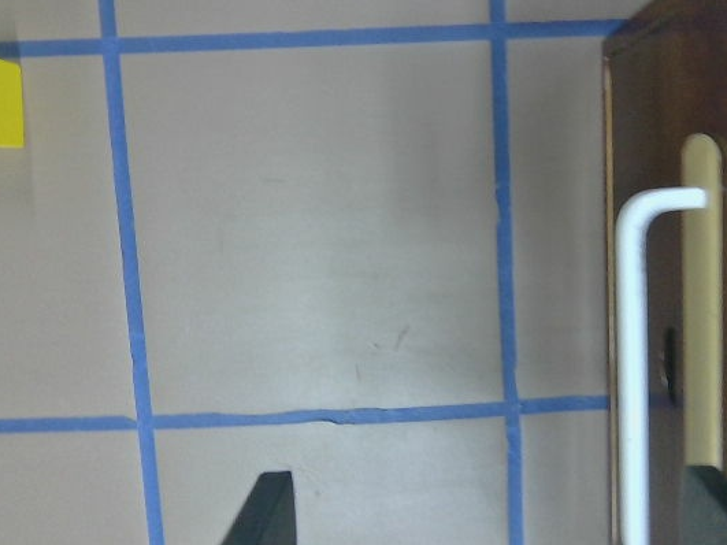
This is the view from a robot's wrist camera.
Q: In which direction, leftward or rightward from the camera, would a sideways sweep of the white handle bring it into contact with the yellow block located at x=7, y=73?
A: leftward
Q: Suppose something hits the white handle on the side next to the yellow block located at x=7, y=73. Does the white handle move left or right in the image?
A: right
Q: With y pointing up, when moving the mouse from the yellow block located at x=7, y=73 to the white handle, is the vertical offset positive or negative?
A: negative
